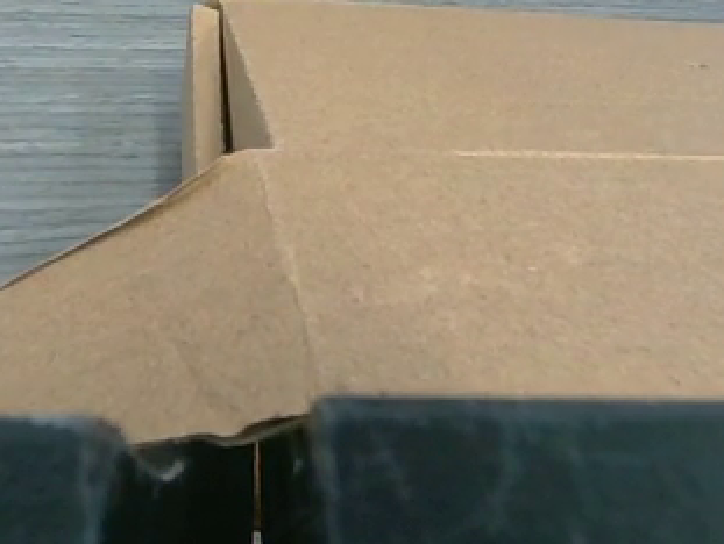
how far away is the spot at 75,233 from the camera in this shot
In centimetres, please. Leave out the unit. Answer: 20.3
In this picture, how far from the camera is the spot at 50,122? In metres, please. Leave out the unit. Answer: 0.213
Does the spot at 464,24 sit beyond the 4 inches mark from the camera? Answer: yes
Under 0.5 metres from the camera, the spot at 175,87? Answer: yes
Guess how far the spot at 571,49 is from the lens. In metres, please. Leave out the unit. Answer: 0.172
